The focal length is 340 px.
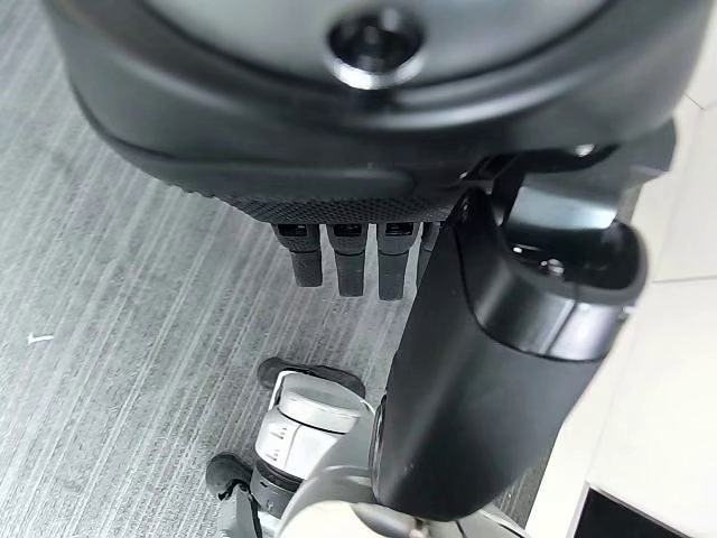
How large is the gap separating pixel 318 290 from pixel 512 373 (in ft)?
1.671

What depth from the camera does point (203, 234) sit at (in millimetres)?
519

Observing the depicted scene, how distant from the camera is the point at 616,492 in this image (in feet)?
1.770

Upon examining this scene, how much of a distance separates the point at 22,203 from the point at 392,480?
2.123 ft

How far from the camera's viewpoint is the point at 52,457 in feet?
1.561

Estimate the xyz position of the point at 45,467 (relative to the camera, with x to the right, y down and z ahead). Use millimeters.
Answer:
(-470, 265, 473)

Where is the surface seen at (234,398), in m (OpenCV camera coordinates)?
(-0.219, 0.182, 0.530)

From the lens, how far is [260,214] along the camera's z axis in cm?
10.3

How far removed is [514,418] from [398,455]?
32mm

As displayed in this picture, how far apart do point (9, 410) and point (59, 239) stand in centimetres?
25.0

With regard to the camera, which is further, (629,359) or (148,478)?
(629,359)

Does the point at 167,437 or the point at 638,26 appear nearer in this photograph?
the point at 638,26

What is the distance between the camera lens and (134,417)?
499 mm

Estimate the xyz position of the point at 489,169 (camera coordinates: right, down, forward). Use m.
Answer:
(0.021, -0.021, 0.063)

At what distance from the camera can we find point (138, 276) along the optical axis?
19.66 inches

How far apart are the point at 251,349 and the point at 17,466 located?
0.355 m

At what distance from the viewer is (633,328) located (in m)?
0.635

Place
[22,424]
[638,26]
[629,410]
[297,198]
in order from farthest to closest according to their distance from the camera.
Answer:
[629,410] > [22,424] > [297,198] > [638,26]

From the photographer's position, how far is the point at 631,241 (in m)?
0.062

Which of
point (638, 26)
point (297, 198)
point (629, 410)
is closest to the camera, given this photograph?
point (638, 26)

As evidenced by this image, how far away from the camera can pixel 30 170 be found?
1.545ft

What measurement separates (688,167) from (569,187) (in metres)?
0.886
